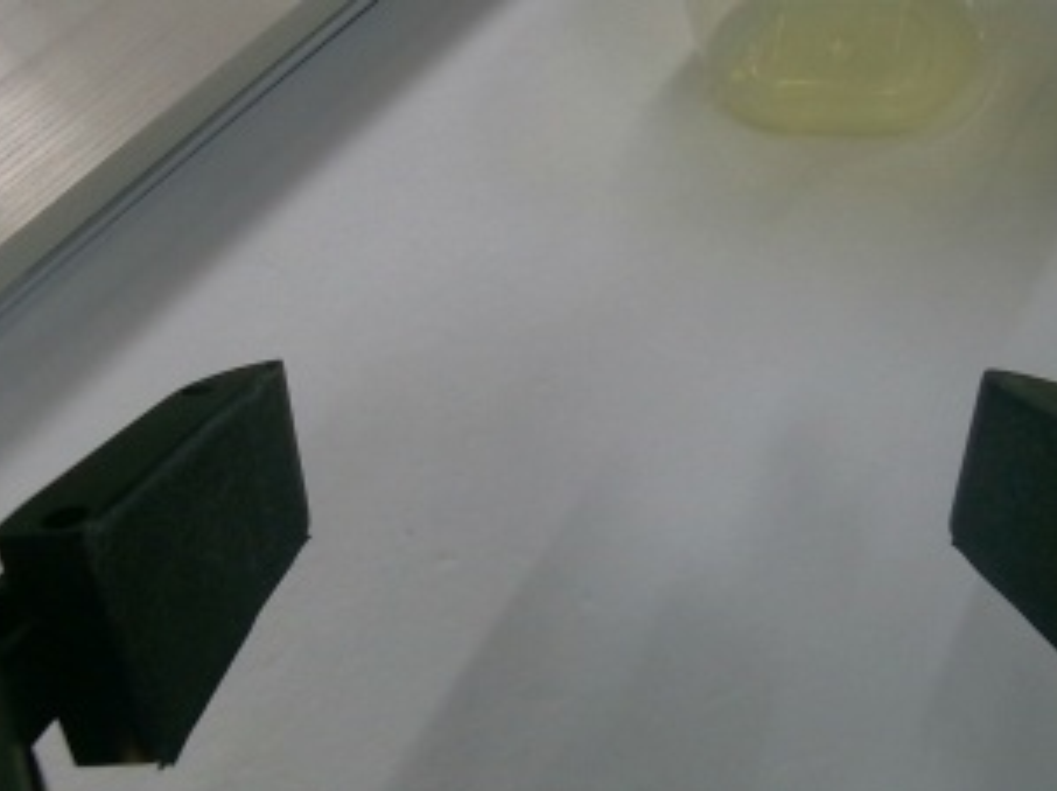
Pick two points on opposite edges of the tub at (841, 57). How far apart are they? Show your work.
True span ≈ 7.0 cm
Opposite edges: (705, 68), (978, 68)
Span in the image = 978 − 705 = 273 px
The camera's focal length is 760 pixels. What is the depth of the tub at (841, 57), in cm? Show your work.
Depth = focal length × true span / span in the image = 760 × 7.0 / 273 = 19.5 cm
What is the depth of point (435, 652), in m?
0.14
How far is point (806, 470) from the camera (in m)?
0.14
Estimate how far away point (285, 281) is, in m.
0.19
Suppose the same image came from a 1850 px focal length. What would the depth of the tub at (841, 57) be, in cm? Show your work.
Depth = focal length × true span / span in the image = 1850 × 7.0 / 273 = 47.4 cm
